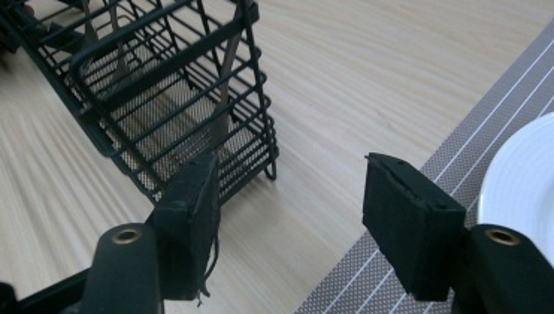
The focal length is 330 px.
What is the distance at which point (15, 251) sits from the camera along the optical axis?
21.7cm

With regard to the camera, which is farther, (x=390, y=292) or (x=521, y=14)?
(x=521, y=14)

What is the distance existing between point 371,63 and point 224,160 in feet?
0.517

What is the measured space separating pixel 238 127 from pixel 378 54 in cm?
18.7

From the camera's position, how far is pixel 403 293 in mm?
185

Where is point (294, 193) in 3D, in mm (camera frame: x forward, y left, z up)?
(226, -12, -25)

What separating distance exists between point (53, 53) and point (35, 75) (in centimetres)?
3.1

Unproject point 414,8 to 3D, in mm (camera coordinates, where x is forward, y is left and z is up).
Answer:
(332, -139, 151)

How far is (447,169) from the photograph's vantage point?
8.92 inches

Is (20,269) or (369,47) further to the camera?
(369,47)

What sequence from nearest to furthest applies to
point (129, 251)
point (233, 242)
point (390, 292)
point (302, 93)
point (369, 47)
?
point (129, 251), point (390, 292), point (233, 242), point (302, 93), point (369, 47)

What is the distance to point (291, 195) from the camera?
0.225 meters

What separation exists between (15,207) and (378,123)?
0.284m

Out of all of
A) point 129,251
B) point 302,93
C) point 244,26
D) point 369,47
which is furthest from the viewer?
point 369,47

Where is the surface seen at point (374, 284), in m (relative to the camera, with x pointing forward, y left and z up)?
(0.189, -0.056, -0.073)

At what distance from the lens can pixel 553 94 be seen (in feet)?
0.836

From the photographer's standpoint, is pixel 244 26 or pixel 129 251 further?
pixel 244 26

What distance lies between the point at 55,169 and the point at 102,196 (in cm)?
5.5

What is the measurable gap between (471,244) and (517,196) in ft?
0.465

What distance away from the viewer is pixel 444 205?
0.071 meters

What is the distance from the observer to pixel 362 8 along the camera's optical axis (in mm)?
338

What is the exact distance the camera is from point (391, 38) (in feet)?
1.011

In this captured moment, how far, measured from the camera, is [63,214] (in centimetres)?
23.0
